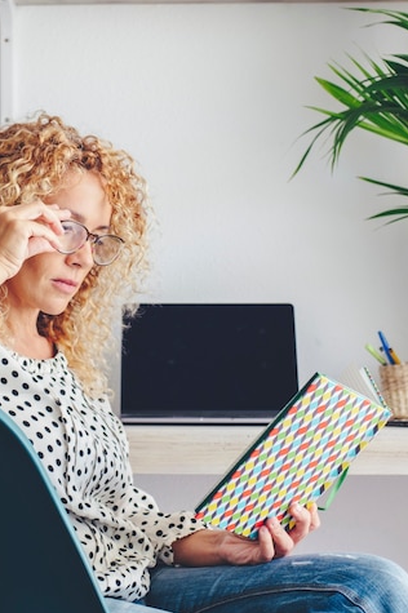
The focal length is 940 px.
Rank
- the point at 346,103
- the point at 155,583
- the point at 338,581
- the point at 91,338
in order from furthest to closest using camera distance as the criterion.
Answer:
the point at 346,103, the point at 91,338, the point at 155,583, the point at 338,581

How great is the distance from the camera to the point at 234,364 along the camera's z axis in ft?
5.79

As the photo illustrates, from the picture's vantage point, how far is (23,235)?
2.94 ft

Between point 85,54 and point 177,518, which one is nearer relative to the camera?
point 177,518

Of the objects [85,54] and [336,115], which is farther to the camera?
[85,54]

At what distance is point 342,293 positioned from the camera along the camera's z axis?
1924mm

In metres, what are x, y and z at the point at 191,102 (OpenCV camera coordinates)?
(-0.03, -0.43, 1.96)

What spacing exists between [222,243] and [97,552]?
0.97 m

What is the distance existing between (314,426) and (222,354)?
0.84 meters

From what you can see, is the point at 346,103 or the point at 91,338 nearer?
the point at 91,338

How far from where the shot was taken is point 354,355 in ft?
6.28

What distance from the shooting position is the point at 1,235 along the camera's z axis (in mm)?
903

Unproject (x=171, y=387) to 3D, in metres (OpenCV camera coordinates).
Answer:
(-0.06, 0.15, 1.75)

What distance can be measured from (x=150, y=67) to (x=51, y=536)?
1581mm

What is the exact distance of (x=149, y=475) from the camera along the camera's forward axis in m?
1.91

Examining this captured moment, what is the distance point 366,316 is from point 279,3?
677 millimetres

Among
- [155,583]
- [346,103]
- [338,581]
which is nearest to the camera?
[338,581]

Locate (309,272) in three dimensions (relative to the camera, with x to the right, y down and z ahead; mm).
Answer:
(216, -69, 1929)

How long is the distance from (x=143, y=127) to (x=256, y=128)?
0.77 feet

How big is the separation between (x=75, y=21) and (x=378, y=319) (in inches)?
34.9

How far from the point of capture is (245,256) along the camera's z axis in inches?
76.2

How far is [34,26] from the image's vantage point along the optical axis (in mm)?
1970

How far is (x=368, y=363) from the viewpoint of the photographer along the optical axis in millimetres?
1907
